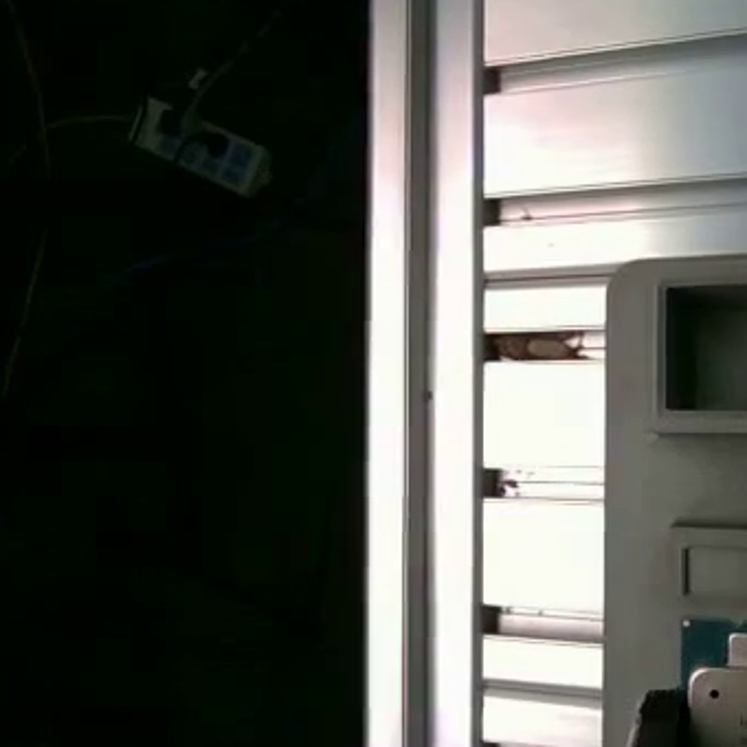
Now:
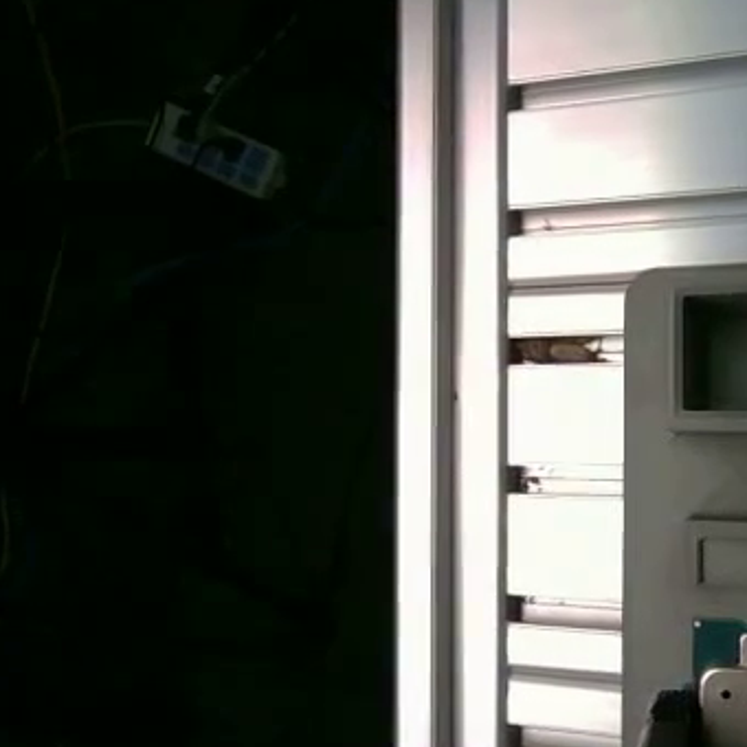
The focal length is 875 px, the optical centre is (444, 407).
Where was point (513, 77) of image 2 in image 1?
[489, 59]
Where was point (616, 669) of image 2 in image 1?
[596, 683]
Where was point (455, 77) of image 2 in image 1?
[430, 59]
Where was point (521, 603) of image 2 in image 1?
[498, 613]
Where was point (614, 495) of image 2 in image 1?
[594, 500]
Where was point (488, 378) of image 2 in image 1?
[463, 376]
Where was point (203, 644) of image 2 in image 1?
[185, 647]
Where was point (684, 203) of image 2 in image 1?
[669, 191]
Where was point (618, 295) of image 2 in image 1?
[600, 288]
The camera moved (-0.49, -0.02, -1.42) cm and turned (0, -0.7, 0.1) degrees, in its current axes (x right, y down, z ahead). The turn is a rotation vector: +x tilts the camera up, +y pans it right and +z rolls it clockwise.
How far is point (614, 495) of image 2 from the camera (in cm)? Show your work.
Match in image 1: (594, 500)
Lens distortion: small
With the camera's turn undone = (594, 500) rotated by (0, 0.7, -0.1) degrees = (605, 500)
Parallax in x = 605 − 614 = -9 px, too small to triangulate
Depth ≈ 24.7 cm
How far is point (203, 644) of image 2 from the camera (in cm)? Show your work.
Match in image 1: (185, 647)
Lens distortion: small
With the camera's turn undone = (185, 647) rotated by (0, 0.7, -0.1) degrees = (197, 647)
Parallax in x = 197 − 203 = -6 px, too small to triangulate
Depth ≈ 124.9 cm
